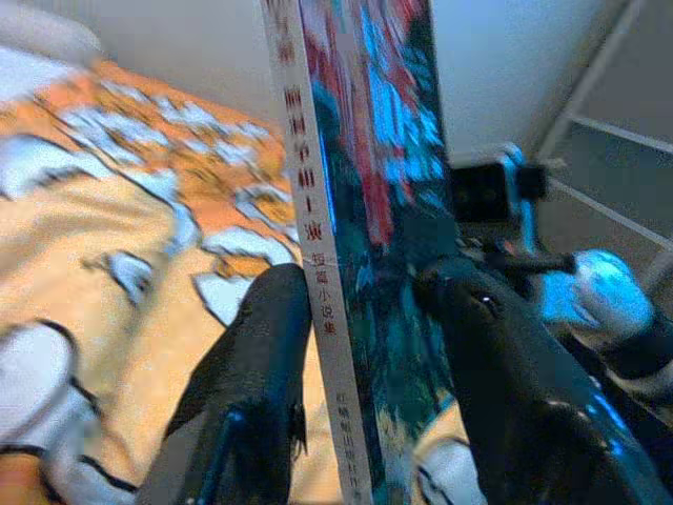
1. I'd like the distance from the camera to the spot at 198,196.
around 73.7 centimeters
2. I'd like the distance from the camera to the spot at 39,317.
around 37.0 centimeters
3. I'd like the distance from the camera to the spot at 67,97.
around 92.4 centimeters
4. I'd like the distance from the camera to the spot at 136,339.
around 42.7 centimeters
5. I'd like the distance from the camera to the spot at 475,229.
around 26.2 centimeters
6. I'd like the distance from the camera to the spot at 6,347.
around 34.7 centimeters
